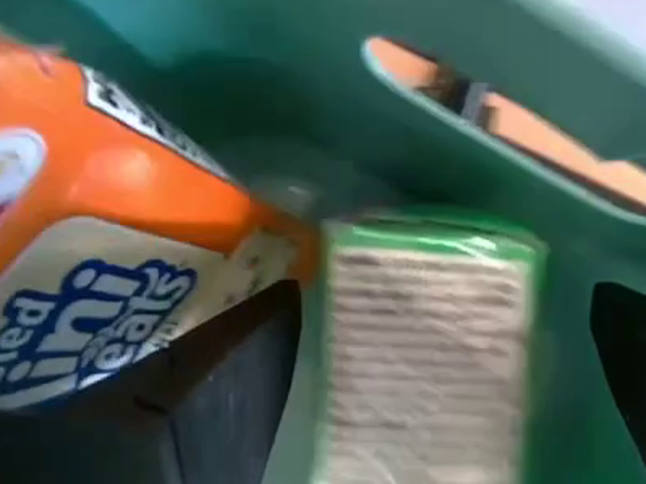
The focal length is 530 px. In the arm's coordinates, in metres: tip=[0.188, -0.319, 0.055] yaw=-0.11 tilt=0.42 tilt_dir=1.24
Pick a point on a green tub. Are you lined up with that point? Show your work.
Green tub: at (567, 107)
Going straight down, the gripper lands at: (452, 303)
Offset right in the image ≈ 0.009 m
Offset up in the image ≈ 0.031 m
Image right, in the arm's axes = (cos(yaw), sin(yaw)) = (cos(-0.11), sin(-0.11)) = (0.994, -0.110)
Image up, in the arm's axes = (-sin(yaw), cos(yaw)) = (0.110, 0.994)
Move = offset right * image right + offset up * image up = 0.009 * (0.994, -0.110) + 0.031 * (0.110, 0.994) = (0.012, 0.030) m
New position = tip + move = (0.188, -0.319) + (0.012, 0.030) = (0.200, -0.289) m
Length of the move = sqrt(0.012^2 + 0.030^2) = 0.032 m
Lined up (within 0.02 m)? 0.032 >= 0.02, so no
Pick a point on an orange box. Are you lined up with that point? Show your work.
Orange box: at (34, 235)
Going straight down, the gripper lands at: (452, 303)
Offset right in the image ≈ -0.063 m
Offset up in the image ≈ 0.013 m
Image right, in the arm's axes = (cos(yaw), sin(yaw)) = (cos(-0.11), sin(-0.11)) = (0.994, -0.110)
Image up, in the arm's axes = (-sin(yaw), cos(yaw)) = (0.110, 0.994)
Move = offset right * image right + offset up * image up = -0.063 * (0.994, -0.110) + 0.013 * (0.110, 0.994) = (-0.061, 0.020) m
New position = tip + move = (0.188, -0.319) + (-0.061, 0.020) = (0.127, -0.299) m
Length of the move = sqrt((-0.061)^2 + 0.020^2) = 0.064 m
Lined up (within 0.02 m)? 0.064 >= 0.02, so no
